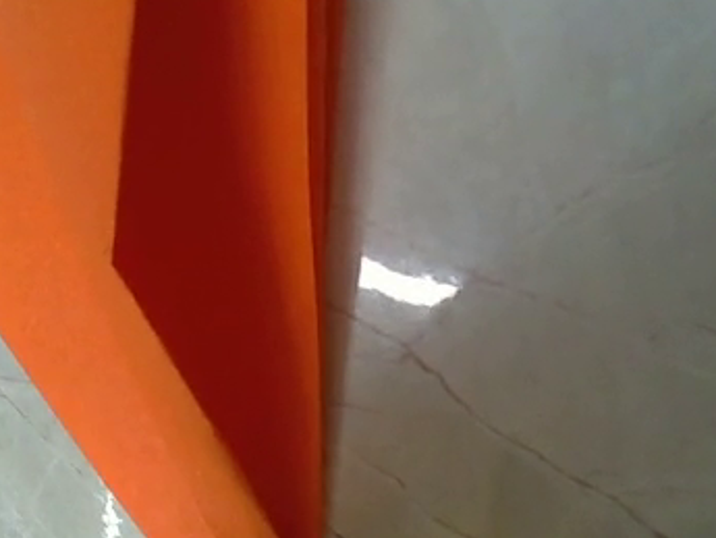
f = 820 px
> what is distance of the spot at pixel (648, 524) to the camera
6.2 centimeters
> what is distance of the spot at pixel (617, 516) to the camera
6.3 centimeters
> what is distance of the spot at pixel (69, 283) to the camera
8.4 centimeters
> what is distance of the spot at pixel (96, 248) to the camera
7.9 centimeters
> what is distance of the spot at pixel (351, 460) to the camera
7.5 centimeters
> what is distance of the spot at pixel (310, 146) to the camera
6.3 centimeters
